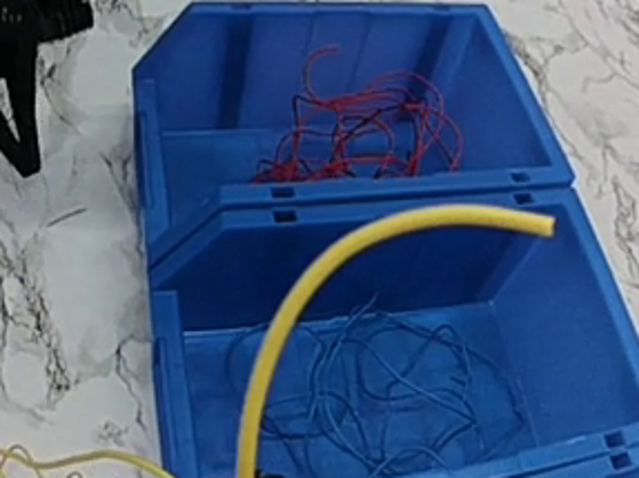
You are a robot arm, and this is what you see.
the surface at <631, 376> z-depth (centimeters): 36.9
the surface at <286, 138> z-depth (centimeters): 53.9
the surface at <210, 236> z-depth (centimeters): 37.4
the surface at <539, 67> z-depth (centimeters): 65.4
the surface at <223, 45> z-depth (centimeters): 46.8
